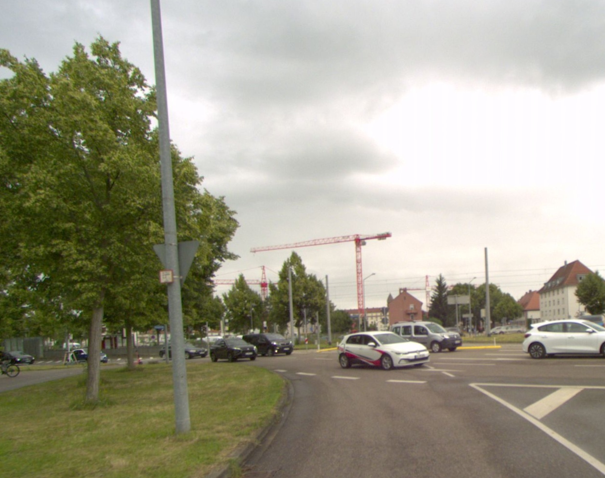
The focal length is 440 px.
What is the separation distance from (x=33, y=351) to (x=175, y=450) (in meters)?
67.9

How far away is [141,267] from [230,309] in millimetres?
68513

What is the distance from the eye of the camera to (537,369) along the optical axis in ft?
41.0

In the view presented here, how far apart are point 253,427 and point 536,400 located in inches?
216

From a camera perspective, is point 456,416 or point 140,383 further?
point 140,383

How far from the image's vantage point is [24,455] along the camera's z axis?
7654 millimetres

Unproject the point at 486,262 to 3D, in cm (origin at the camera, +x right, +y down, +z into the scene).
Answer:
(1739, 172, 3963)

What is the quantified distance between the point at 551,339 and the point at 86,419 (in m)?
14.3

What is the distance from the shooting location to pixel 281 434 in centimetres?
728

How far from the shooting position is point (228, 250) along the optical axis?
23363 mm

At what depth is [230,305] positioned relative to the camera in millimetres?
77192

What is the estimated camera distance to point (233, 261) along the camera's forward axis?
76.1 feet

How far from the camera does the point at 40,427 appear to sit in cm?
1020

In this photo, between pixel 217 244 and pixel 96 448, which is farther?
pixel 217 244

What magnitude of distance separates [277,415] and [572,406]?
571 centimetres

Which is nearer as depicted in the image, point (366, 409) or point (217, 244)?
point (366, 409)

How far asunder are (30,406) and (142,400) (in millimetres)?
3551

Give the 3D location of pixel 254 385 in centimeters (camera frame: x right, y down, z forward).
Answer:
(-142, 450, 1392)

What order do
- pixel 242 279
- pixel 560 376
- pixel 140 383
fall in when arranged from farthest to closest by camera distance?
pixel 242 279 > pixel 140 383 > pixel 560 376

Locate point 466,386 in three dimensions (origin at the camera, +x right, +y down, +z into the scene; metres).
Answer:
(4.19, 3.68, 10.38)

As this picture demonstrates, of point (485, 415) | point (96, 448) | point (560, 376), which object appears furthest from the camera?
point (560, 376)

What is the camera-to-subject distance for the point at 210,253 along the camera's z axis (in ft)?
63.7

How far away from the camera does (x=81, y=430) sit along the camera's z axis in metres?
9.39
